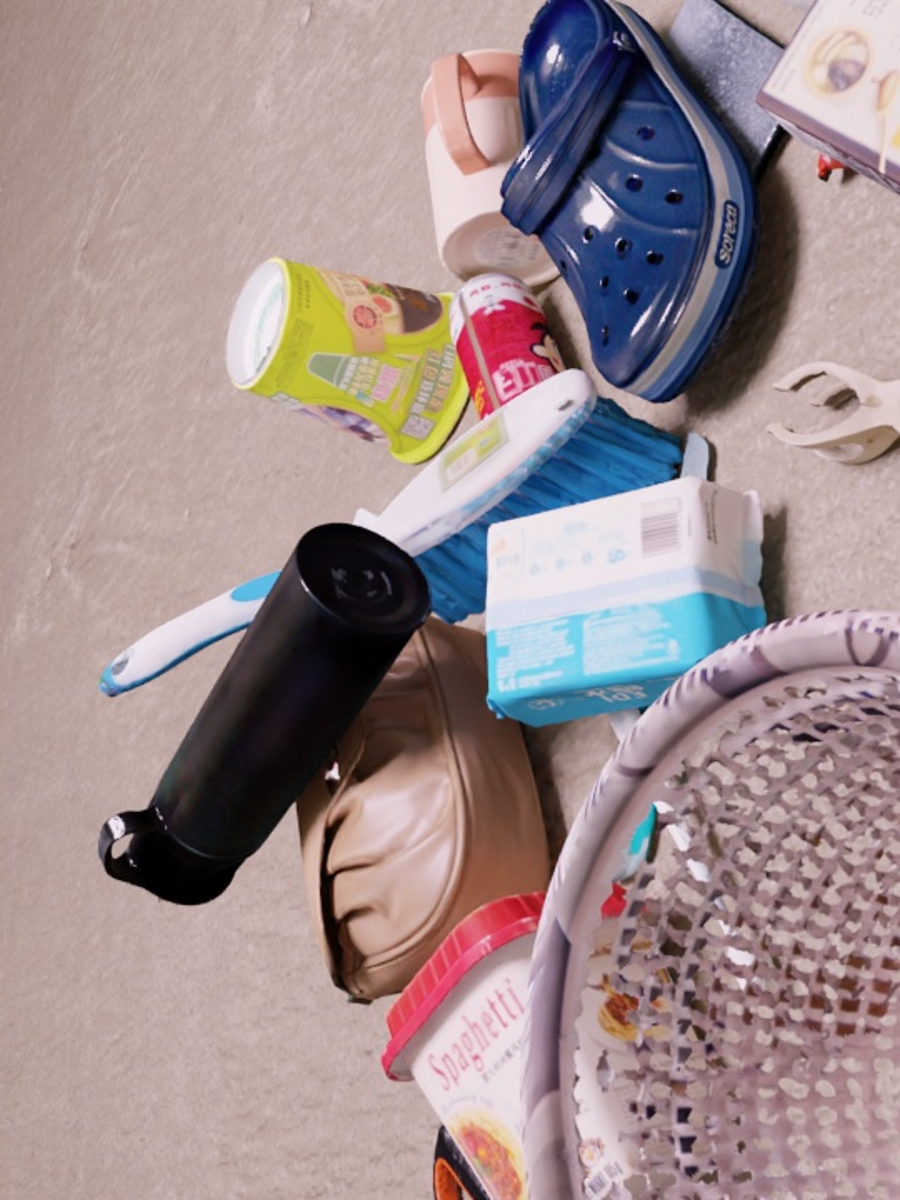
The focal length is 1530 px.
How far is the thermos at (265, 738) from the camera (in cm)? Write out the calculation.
Opposite edges: (388, 542), (149, 892)
Physical size across the line of sight ≈ 21.0 cm
Size in pixels = √((388 - 149)² + (892 - 542)²) = 424 px
Distance = focal length × physical size / size in pixels = 1530 × 21.0 / 424 = 75.8 cm
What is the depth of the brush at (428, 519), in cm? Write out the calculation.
Opposite edges: (108, 695), (594, 386)
Physical size across the line of sight ≈ 29.2 cm
Size in pixels = √((594 - 108)² + (695 - 386)²) = 576 px
Distance = focal length × physical size / size in pixels = 1530 × 29.2 / 576 = 77.6 cm
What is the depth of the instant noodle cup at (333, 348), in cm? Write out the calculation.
Opposite edges: (238, 294), (467, 398)
Physical size across the line of sight ≈ 15.3 cm
Size in pixels = √((467 - 238)² + (398 - 294)²) = 252 px
Distance = focal length × physical size / size in pixels = 1530 × 15.3 / 252 = 92.9 cm
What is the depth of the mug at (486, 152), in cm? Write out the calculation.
Opposite edges: (490, 49), (533, 287)
Physical size across the line of sight ≈ 13.4 cm
Size in pixels = √((533 - 490)² + (287 - 49)²) = 242 px
Distance = focal length × physical size / size in pixels = 1530 × 13.4 / 242 = 84.7 cm
